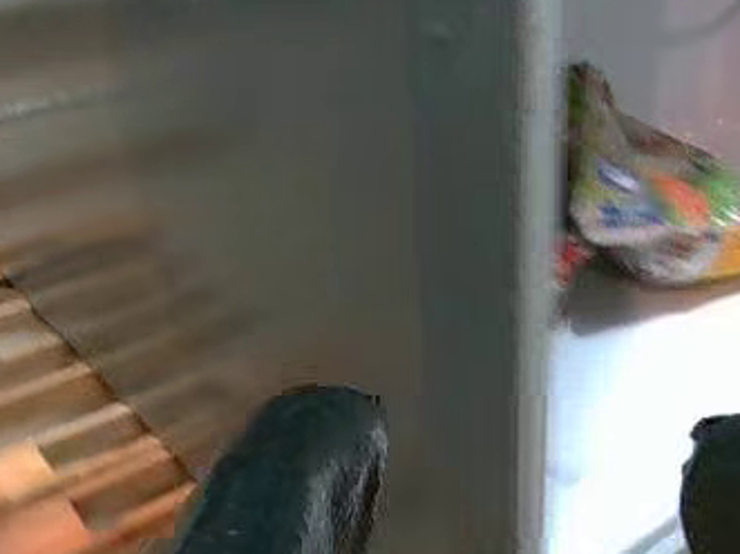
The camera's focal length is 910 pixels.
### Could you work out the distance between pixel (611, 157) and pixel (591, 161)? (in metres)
0.01 m.

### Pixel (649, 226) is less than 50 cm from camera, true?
Yep.

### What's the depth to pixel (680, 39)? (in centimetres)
51 cm.

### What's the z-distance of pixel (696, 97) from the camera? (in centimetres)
51 cm.

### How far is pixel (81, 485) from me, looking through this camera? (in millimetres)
358 mm.

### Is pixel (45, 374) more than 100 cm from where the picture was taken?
Nope.

